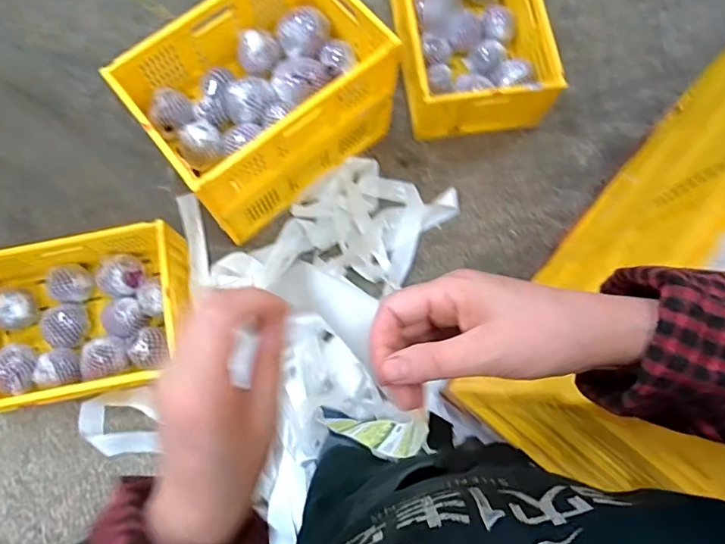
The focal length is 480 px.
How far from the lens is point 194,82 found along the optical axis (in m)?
1.246

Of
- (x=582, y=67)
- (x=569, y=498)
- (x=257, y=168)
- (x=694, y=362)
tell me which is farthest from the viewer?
(x=582, y=67)

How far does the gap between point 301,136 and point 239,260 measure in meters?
0.434

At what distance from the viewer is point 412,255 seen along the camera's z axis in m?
1.401

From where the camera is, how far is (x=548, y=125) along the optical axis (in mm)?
1528

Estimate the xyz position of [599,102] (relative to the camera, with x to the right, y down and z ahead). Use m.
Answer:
(0.760, -0.550, 1.565)

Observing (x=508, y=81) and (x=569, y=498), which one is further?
(x=508, y=81)

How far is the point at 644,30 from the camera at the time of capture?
166.7 centimetres

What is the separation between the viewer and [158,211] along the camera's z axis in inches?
57.10

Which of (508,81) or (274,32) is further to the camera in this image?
(508,81)

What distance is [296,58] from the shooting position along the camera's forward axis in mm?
1249

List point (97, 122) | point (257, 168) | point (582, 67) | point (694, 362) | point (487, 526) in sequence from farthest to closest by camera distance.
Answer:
point (582, 67)
point (97, 122)
point (257, 168)
point (487, 526)
point (694, 362)

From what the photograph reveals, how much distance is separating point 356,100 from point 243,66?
1.078ft

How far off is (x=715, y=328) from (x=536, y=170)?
1.340m

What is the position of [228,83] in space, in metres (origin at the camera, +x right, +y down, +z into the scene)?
(-0.355, -0.497, 1.211)

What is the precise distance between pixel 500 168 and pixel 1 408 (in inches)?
61.33

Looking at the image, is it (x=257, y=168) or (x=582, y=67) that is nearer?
(x=257, y=168)

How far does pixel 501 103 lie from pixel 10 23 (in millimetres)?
1731

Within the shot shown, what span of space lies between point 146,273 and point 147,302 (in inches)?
4.90

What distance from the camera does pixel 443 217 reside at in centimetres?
144.3

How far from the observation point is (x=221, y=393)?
0.720ft

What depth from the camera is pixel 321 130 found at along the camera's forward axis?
1.205 metres

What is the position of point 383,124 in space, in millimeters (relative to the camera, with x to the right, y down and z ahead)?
(62, -460, 1465)
